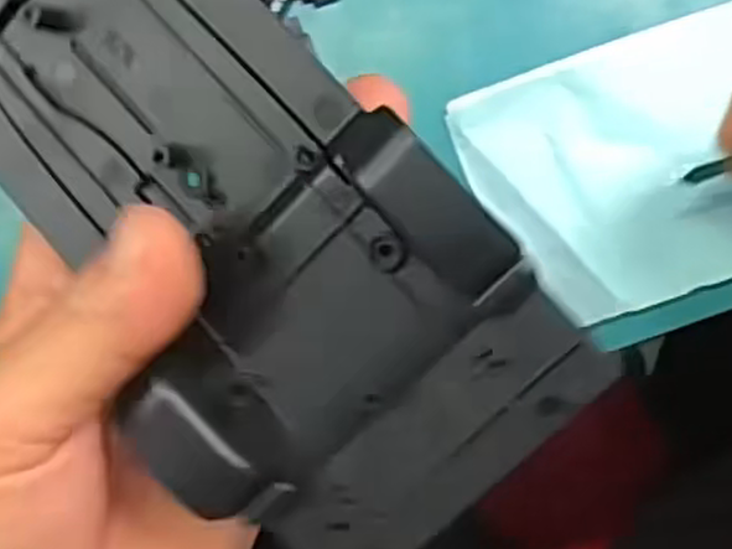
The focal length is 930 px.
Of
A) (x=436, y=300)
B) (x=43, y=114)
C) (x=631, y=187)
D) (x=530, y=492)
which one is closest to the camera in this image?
(x=436, y=300)

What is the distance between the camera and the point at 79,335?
0.534ft

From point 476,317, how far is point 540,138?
0.320 feet

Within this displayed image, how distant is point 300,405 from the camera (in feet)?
0.58

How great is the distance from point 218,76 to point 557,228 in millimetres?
108

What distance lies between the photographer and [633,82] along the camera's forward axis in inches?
9.77

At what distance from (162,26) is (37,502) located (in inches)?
3.72

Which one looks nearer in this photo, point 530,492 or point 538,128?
point 538,128

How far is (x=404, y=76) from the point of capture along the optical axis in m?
0.26

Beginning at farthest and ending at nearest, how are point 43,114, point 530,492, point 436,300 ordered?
point 530,492 > point 43,114 > point 436,300

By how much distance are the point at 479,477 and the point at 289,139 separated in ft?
0.24

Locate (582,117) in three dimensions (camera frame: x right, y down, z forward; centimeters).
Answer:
(5.8, -4.2, 24.9)

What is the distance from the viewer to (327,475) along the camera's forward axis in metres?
0.18

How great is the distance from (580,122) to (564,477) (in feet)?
0.95

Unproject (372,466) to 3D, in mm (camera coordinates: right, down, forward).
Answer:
(1, 36, 177)

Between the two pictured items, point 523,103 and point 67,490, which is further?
point 523,103

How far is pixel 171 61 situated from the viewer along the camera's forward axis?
0.18 m

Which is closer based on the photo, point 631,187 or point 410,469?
point 410,469

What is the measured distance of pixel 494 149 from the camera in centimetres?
25.1

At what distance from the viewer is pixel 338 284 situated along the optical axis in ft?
0.57

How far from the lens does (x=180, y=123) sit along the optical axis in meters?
0.18

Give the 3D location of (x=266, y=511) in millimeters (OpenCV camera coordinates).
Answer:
(-19, 45, 179)

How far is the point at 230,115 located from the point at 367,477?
7.5 cm
